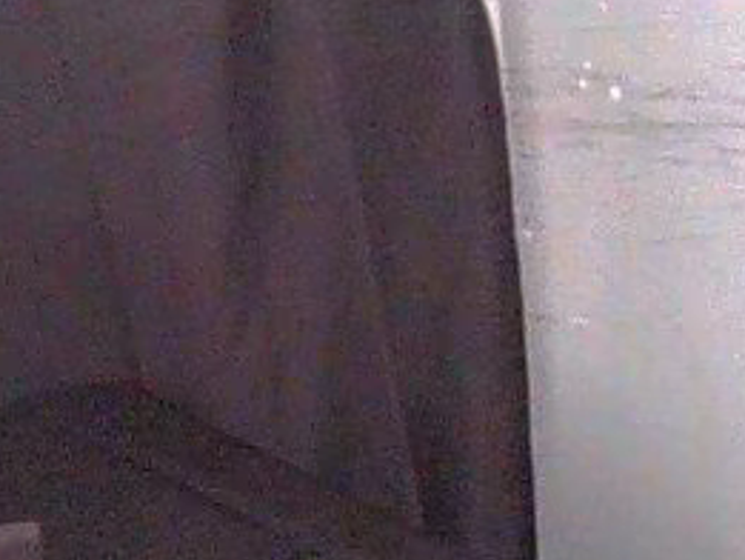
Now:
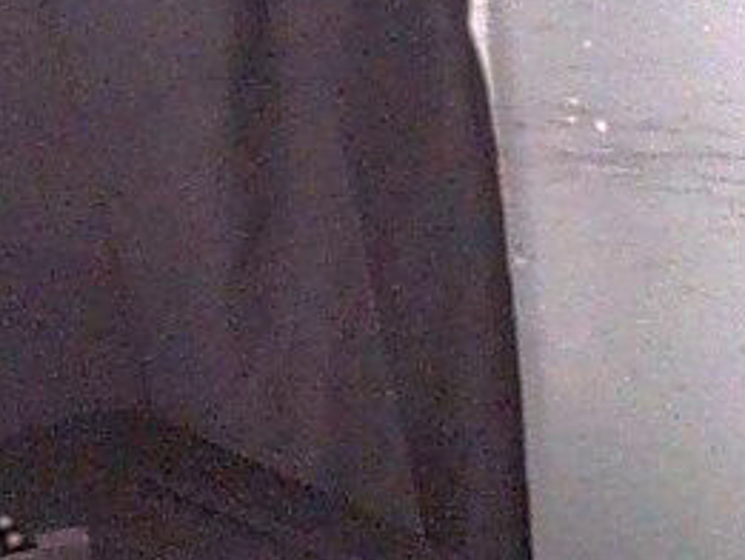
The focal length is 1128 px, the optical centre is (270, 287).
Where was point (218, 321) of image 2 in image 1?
[210, 294]
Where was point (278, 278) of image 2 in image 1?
[273, 250]
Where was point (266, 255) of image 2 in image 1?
[261, 226]
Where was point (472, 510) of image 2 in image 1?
[472, 492]
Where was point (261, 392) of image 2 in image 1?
[254, 368]
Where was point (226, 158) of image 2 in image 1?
[220, 124]
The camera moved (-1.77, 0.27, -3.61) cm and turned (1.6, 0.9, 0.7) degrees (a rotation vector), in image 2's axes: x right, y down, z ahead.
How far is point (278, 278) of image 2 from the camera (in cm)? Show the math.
In image 1: (273, 250)
Lens distortion: small
Corrected for the turn = (273, 250) rotated by (-1.6, -0.9, -0.7) degrees = (255, 282)
Shift in x = 255 - 278 = -23 px
Pixels from centre = 255 - 270 = -15 px
Depth = (focal length * move right - pixels from centre * move ahead) / shift = (1128 * (-1.77) - (-15) * (-3.61)) / (-23) = (-1996.56 - 54.15) / (-23) = -2050.71 / (-23) = 89.2 cm
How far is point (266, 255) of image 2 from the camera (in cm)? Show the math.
In image 1: (261, 226)
Lens distortion: small
Corrected for the turn = (261, 226) rotated by (-1.6, -0.9, -0.7) degrees = (243, 258)
Shift in x = 243 - 266 = -23 px
Pixels from centre = 243 - 270 = -27 px
Depth = (focal length * move right - pixels from centre * move ahead) / shift = (1128 * (-1.77) - (-27) * (-3.61)) / (-23) = (-1996.56 - 97.47) / (-23) = -2094.03 / (-23) = 91.0 cm
